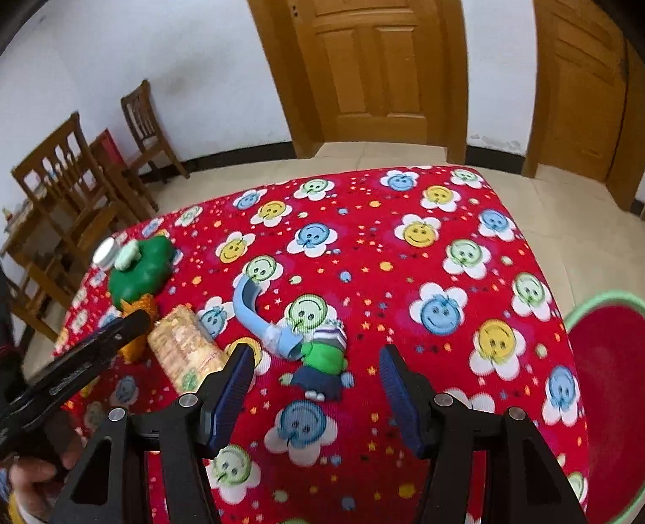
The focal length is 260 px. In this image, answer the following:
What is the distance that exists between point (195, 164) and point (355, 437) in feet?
7.008

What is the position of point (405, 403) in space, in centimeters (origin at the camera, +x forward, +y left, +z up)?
(7.4, -2.8, -4.6)

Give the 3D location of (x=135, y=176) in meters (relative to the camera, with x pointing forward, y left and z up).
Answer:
(1.351, 1.237, 0.596)

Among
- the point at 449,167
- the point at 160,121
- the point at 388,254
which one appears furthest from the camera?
the point at 160,121

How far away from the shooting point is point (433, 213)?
21.0 centimetres

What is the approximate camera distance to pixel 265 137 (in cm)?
148.9

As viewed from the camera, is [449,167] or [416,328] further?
[449,167]

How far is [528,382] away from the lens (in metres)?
0.103

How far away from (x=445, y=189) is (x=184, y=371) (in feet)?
0.867

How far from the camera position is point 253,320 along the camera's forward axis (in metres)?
0.155

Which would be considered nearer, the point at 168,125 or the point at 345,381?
the point at 345,381

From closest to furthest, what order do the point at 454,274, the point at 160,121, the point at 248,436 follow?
the point at 248,436, the point at 454,274, the point at 160,121

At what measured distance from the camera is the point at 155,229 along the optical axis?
0.303 m

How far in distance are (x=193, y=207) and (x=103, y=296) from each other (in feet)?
0.552

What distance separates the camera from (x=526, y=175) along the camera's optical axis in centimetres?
106.2

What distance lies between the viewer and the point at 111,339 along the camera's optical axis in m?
0.130

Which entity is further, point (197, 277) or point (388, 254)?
point (197, 277)

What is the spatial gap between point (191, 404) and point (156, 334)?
0.434 ft

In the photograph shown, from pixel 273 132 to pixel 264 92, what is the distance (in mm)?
277

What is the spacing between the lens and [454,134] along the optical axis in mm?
1098

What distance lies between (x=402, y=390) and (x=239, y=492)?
114mm

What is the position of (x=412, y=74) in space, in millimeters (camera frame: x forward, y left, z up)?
(1081, -478, 1019)

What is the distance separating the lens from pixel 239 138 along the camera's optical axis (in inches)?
60.30
